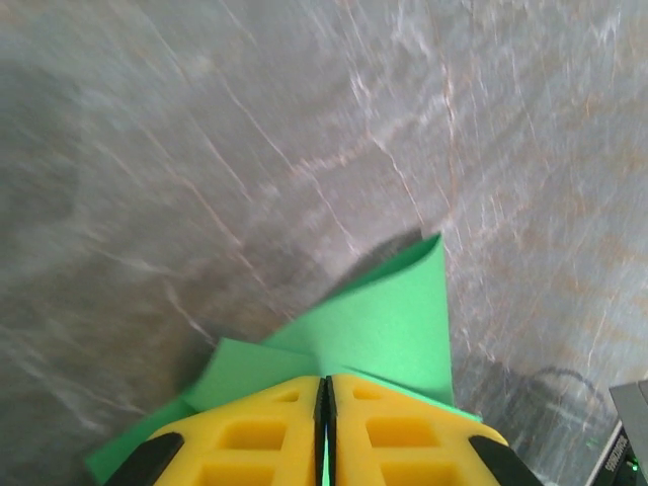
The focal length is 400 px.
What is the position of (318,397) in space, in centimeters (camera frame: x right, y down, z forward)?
(0.0, 3.0, 7.7)

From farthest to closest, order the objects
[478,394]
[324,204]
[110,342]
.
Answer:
1. [478,394]
2. [324,204]
3. [110,342]

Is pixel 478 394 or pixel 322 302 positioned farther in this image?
pixel 478 394

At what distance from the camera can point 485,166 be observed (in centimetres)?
12.7

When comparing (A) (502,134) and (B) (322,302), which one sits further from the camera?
(A) (502,134)

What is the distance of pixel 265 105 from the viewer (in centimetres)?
7.3

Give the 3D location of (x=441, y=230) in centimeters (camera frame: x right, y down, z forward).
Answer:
(3.6, -0.4, 11.7)

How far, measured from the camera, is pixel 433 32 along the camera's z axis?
0.099m

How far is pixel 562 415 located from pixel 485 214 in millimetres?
182

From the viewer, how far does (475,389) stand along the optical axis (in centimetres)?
15.2

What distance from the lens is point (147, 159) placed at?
61 mm

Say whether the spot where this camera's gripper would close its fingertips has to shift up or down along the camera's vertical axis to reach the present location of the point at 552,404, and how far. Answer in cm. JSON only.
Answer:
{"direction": "down", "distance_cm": 5.5}

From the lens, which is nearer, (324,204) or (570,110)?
(324,204)

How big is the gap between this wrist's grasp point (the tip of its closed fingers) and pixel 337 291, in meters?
0.024

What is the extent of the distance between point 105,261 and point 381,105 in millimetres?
66

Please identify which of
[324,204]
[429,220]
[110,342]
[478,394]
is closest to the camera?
[110,342]

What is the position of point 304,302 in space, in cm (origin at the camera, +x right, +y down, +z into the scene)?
(-0.3, 1.3, 8.8)

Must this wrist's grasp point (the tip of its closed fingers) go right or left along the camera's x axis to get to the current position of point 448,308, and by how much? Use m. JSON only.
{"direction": "right", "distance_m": 0.040}

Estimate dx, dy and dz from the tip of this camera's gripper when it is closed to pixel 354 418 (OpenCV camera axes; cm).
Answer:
(0.5, -0.5, -2.5)

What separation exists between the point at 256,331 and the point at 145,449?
0.028 m

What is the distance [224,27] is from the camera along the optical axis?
65 mm

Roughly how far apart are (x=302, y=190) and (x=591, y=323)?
9.64 inches

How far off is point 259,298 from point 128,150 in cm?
3.6

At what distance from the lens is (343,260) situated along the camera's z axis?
9.3 cm

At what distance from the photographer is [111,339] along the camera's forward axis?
63 mm

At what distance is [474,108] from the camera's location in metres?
0.117
